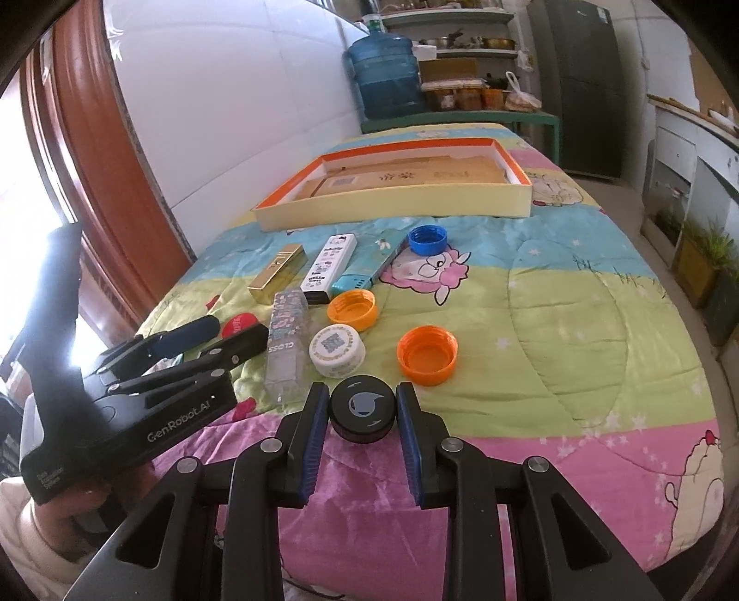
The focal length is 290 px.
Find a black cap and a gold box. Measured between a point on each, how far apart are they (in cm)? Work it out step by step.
Black cap: pixel (363, 403), depth ≈ 11.5 cm
Gold box: pixel (283, 268), depth ≈ 22.4 cm
Offset across the image ≈ 10.0 cm
Depth offset = 22.4 - 11.5 = 10.9 cm
Distance = sqrt(offset across the image^2 + depth offset^2) = sqrt(10.0^2 + 10.9^2) = 14.8 cm
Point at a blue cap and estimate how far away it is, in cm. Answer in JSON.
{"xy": [427, 241], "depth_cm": 22.1}
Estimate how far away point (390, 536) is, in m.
0.088
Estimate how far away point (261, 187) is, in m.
0.465
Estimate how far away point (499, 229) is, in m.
0.219
